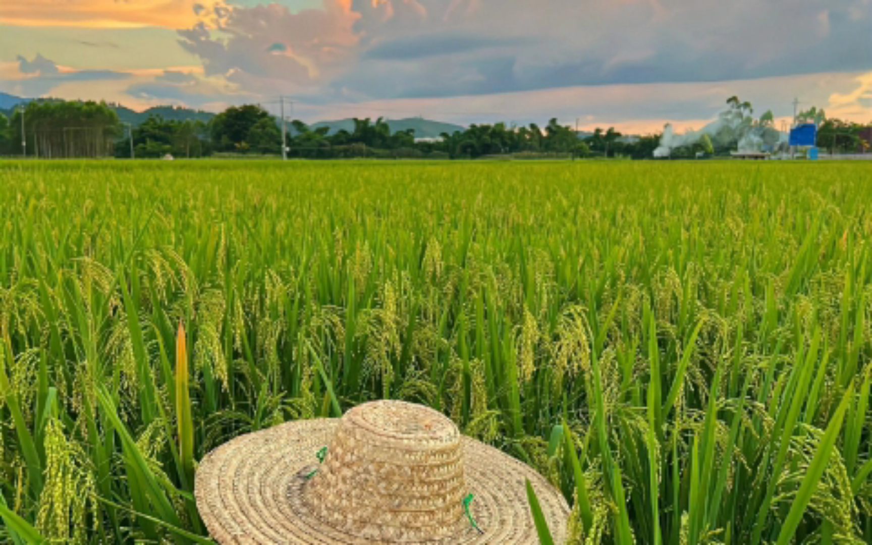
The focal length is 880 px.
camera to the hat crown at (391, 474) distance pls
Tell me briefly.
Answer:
Along the camera's viewing axis, the hat crown at (391, 474) is 97.1cm out.
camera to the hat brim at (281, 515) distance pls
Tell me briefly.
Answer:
Along the camera's viewing axis, the hat brim at (281, 515) is 97.1cm out.
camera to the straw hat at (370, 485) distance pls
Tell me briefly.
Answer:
Along the camera's viewing axis, the straw hat at (370, 485) is 97.1cm out.
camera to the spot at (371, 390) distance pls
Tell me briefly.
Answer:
Along the camera's viewing axis, the spot at (371, 390) is 102.6cm out.
